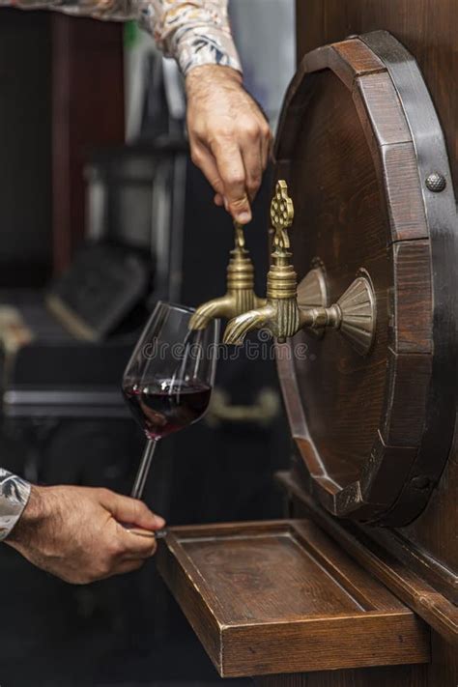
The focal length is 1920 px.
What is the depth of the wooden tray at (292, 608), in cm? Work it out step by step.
Endpoints: (161, 544), (428, 658)
Physical size: about 25.1 cm
Size in pixels = sqrt((428 - 161)^2 + (658 - 544)^2) = 290 px
Depth = focal length * physical size / size in pixels = 1920 * 25.1 / 290 = 166.2 cm
